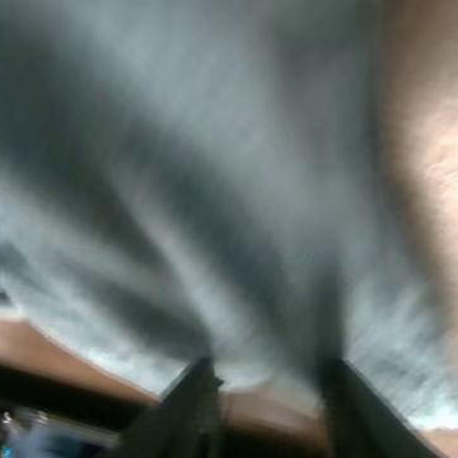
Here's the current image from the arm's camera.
* **jaw alignment to the cloth located at [127, 192]:** Left 3.1 centimetres, up 4.0 centimetres.
* **the cloth located at [127, 192] along-axis offset from fingertips:** 1.3 centimetres.
